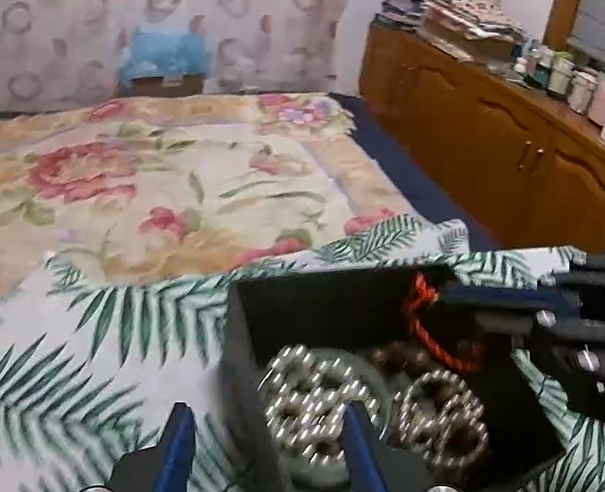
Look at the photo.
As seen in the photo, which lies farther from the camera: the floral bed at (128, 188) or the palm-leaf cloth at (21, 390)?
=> the floral bed
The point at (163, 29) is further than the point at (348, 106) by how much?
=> approx. 29.9 cm
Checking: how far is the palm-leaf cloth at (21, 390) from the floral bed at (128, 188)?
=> approx. 73.7 cm
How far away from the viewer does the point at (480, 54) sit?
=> approx. 151.0 cm
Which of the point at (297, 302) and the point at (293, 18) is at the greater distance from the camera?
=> the point at (293, 18)
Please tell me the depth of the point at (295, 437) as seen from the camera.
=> approx. 18.3 cm
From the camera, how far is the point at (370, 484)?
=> approx. 8.1 cm
